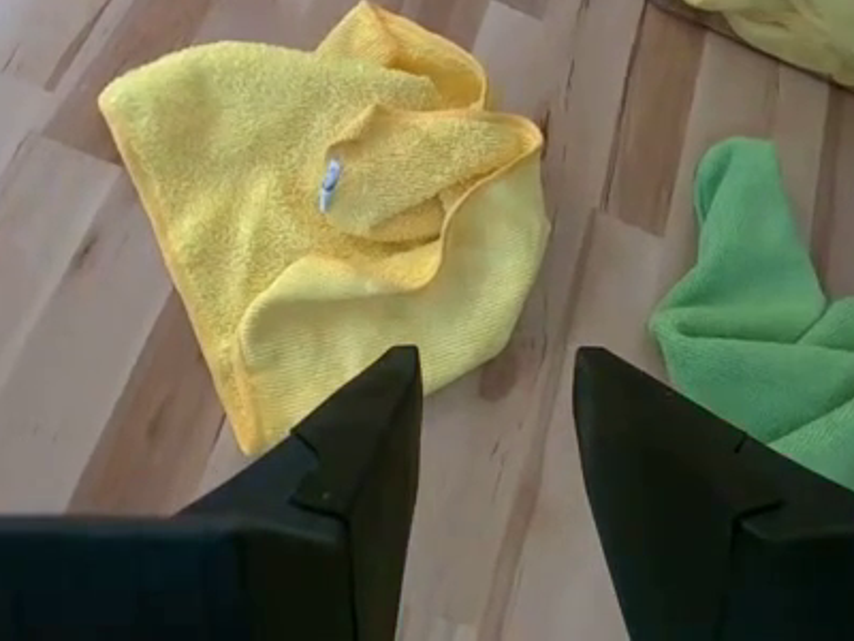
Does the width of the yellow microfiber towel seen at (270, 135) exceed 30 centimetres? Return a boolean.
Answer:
false
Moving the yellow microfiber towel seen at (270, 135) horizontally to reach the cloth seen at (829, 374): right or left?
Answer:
right
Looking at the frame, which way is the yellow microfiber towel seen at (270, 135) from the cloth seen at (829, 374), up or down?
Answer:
up
